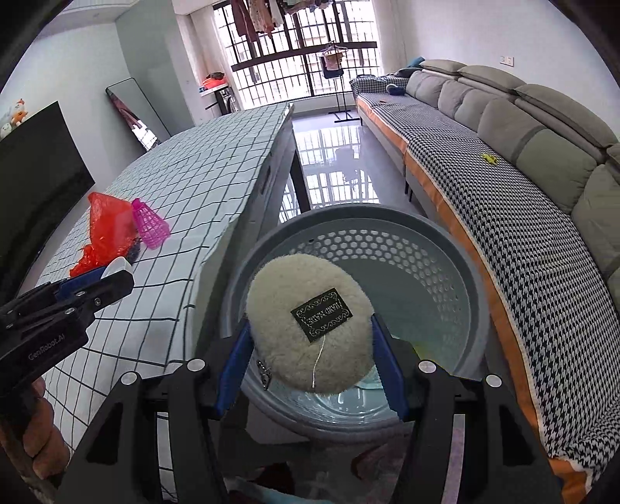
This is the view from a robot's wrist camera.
teleop here, will the cream fluffy pouch fit between the pads at 7.5 cm open? -> Yes.
distance from camera to the cream fluffy pouch? -> Its depth is about 10.1 cm.
From the camera, how far is the basket? -> The camera is 23.4 cm from the basket.
